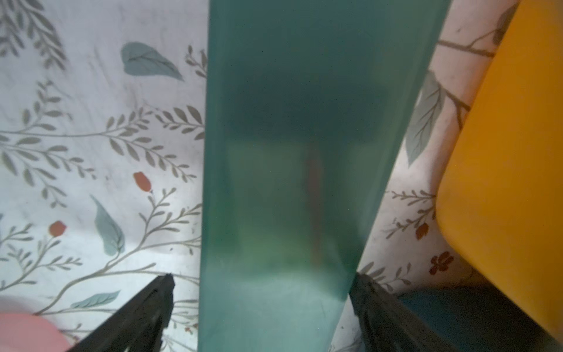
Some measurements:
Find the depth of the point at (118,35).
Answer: Somewhere near 2.9 in.
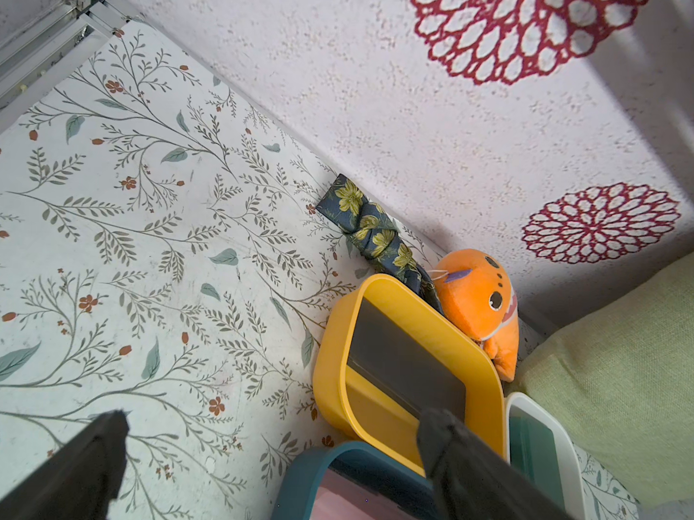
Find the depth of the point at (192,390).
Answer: Somewhere near 10.5 in.
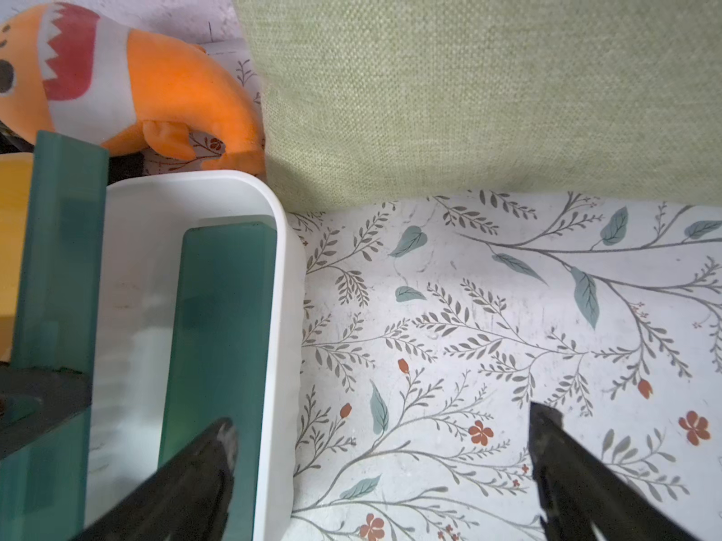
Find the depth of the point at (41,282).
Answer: Somewhere near 5.6 in.
